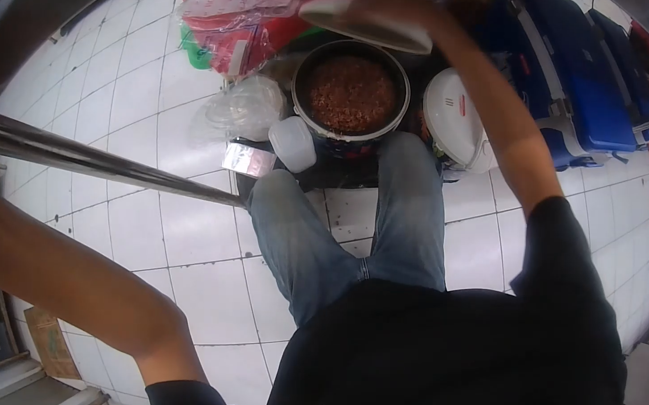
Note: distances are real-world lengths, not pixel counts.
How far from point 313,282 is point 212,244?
0.491 m

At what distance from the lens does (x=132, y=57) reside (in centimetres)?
95.9

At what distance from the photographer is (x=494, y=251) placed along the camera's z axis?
798 mm

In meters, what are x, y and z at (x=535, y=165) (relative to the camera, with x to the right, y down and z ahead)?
(0.239, -0.045, 0.241)

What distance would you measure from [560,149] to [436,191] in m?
0.318

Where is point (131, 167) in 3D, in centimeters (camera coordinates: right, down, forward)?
(-28.1, -5.3, 32.3)

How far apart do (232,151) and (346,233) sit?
16.75 inches

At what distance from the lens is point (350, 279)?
560mm

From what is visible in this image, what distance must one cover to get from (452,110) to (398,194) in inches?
8.65

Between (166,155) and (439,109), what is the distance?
92.6cm

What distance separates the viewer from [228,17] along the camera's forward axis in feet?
1.442

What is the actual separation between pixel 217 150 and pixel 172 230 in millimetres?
331

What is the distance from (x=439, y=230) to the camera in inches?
21.15

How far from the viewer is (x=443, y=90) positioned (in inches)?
20.30

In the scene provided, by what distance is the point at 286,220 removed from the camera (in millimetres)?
586

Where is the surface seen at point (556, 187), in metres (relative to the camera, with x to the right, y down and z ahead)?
(0.272, -0.021, 0.234)

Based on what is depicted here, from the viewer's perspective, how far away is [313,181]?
0.768 metres

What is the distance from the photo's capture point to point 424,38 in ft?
1.117
